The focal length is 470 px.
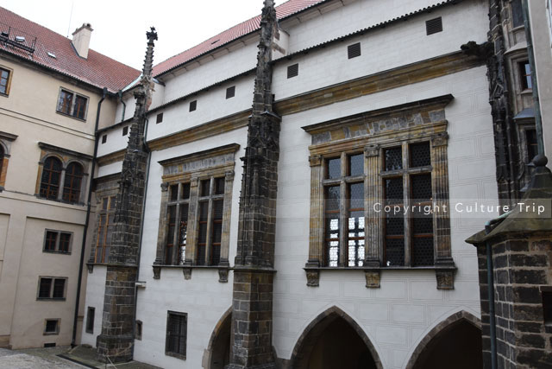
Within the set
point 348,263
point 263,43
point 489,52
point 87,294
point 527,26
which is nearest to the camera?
point 527,26

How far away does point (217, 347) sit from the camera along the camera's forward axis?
13.6 meters

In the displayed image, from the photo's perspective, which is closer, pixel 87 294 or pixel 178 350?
pixel 178 350

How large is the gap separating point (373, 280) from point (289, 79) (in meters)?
6.00

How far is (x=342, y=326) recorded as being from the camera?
1334 cm

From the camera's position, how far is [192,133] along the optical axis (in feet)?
51.9

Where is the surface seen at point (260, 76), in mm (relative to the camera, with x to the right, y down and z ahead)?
(-428, -3054, 13305)

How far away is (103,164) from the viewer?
20391 millimetres

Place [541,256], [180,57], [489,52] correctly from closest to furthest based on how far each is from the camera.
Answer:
[541,256] → [489,52] → [180,57]

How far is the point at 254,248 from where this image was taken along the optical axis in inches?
466

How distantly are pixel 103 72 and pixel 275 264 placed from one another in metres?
15.6

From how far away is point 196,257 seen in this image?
14820 mm

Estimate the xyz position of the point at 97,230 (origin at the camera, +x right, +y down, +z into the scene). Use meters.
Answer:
(-7.45, 1.91, 19.64)

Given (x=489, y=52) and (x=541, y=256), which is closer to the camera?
(x=541, y=256)

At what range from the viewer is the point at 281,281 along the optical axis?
12.2m

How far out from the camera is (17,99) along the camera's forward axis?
18.4m

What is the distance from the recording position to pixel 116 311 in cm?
1573

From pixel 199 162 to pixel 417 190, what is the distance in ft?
24.9

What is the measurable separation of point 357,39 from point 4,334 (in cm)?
1590

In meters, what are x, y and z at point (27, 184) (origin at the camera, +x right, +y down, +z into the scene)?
(-9.68, 0.00, 18.27)

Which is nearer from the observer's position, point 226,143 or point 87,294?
point 226,143

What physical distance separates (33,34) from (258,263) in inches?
659

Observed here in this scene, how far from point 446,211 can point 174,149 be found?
395 inches
